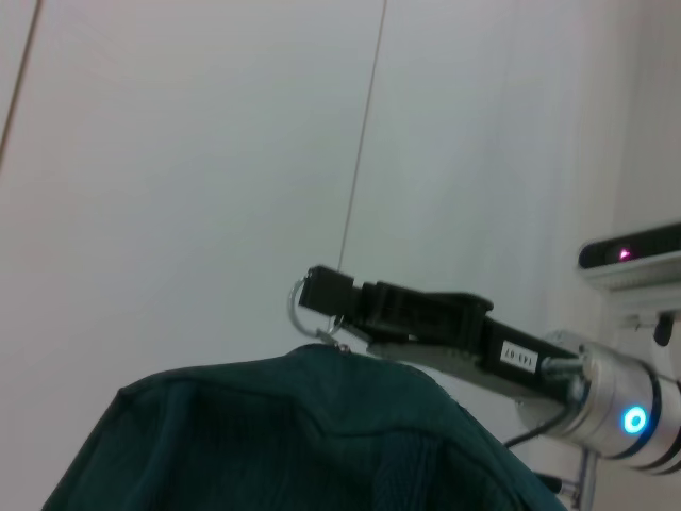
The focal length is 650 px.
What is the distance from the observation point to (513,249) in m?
1.057

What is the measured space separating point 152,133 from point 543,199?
2.697 feet

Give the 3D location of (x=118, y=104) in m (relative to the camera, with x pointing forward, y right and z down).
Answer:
(0.477, -0.157, -0.112)

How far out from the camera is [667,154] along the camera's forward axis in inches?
59.79

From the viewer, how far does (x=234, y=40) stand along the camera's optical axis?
0.558 m

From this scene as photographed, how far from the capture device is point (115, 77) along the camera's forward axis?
474 millimetres

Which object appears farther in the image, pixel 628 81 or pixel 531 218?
pixel 628 81

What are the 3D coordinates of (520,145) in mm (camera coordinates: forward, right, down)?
(1052, 302, -183)

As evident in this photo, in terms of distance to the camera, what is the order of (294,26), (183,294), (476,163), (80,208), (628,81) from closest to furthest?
1. (80,208)
2. (183,294)
3. (294,26)
4. (476,163)
5. (628,81)

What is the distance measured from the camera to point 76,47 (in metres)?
0.449

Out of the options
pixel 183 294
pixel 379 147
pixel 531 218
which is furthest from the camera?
pixel 531 218

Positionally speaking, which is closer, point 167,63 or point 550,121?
point 167,63

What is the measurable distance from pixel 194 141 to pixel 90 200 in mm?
104

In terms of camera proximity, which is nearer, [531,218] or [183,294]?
[183,294]

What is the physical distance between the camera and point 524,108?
104.9 cm

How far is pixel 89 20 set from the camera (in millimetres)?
455

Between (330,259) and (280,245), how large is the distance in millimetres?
79

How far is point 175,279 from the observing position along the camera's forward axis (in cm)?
52.8

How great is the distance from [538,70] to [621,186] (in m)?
0.589

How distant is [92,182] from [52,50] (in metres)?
0.091

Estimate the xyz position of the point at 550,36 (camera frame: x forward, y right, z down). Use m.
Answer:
(1.116, 0.369, -0.379)

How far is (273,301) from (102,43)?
27.1cm

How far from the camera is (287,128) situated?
2.025ft
